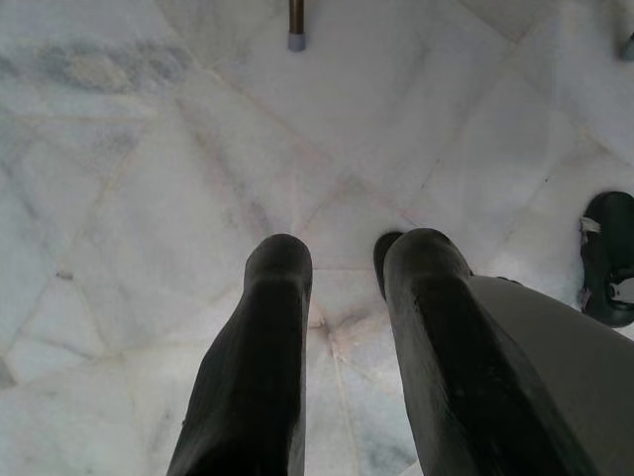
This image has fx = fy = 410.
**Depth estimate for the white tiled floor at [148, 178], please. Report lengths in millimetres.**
604 mm

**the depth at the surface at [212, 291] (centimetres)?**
61.5 cm

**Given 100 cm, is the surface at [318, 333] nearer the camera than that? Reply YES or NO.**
YES

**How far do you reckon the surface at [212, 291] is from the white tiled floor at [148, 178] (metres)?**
0.195 m

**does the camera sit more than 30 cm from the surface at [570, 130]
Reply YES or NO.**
YES

